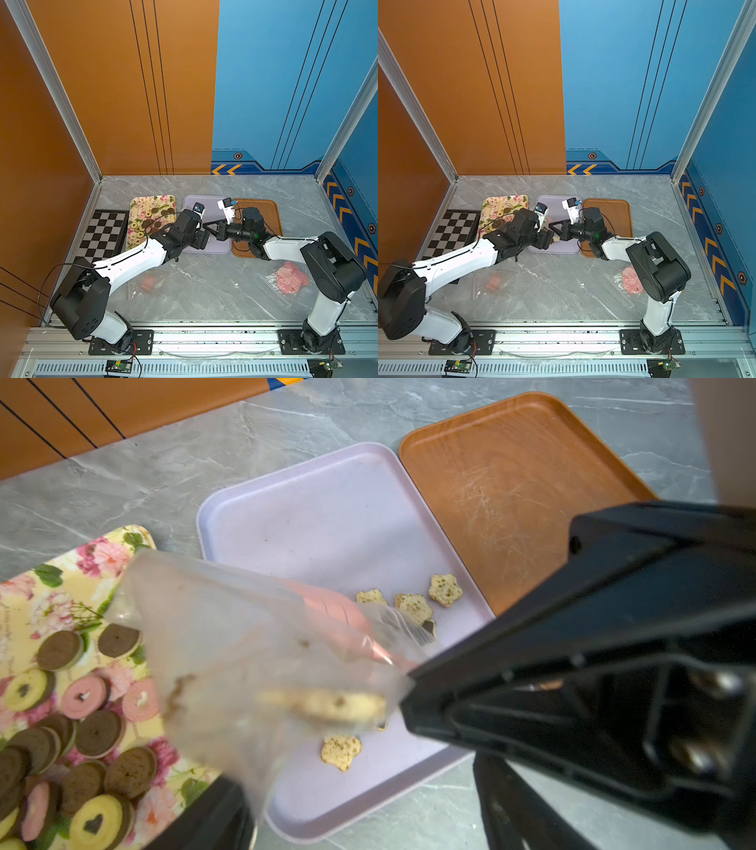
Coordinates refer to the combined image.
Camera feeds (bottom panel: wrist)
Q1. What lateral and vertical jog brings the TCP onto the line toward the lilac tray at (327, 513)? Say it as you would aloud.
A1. Left by two inches / up by two inches

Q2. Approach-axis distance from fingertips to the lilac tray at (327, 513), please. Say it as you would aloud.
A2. Nine inches

